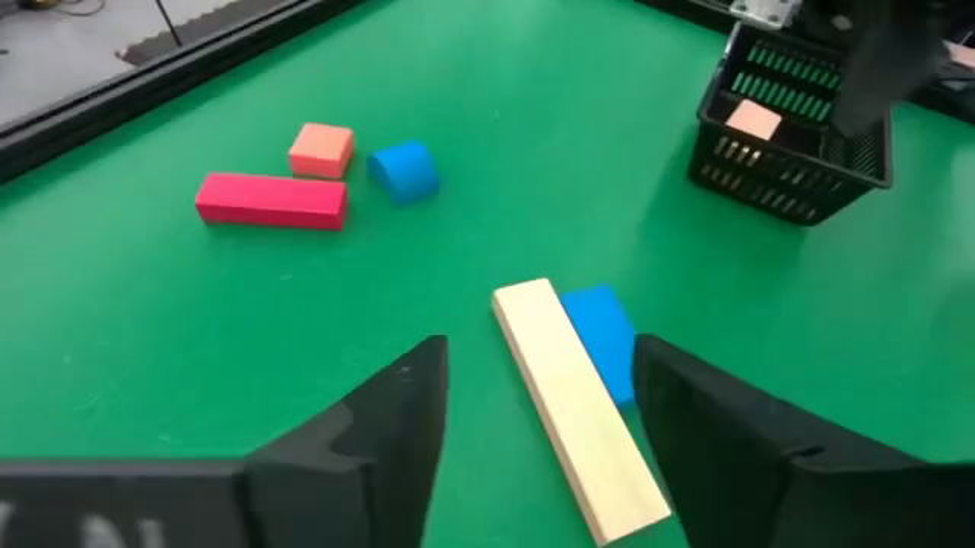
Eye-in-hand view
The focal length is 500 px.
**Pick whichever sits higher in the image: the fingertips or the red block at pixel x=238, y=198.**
the red block at pixel x=238, y=198

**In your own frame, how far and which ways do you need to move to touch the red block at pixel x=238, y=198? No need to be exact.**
15 cm left, then 1 cm up, then 16 cm forward

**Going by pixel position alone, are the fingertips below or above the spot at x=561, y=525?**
above

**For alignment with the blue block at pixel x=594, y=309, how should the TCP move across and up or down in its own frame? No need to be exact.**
4 cm right, then 4 cm down

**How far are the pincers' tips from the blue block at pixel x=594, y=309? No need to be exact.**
14 cm

